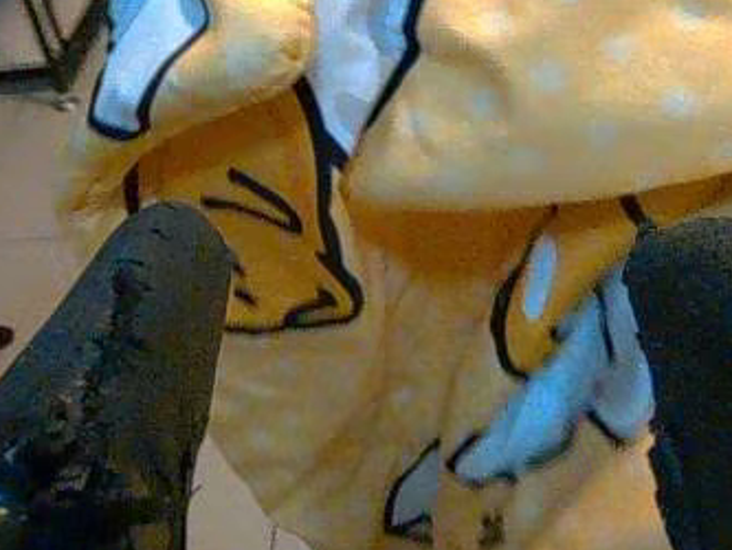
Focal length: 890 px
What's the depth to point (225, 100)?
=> roughly 262 millimetres
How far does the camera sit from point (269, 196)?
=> roughly 317 millimetres
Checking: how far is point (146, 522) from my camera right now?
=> roughly 67 millimetres
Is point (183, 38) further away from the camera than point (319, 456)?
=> no
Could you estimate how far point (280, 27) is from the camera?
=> roughly 245 millimetres
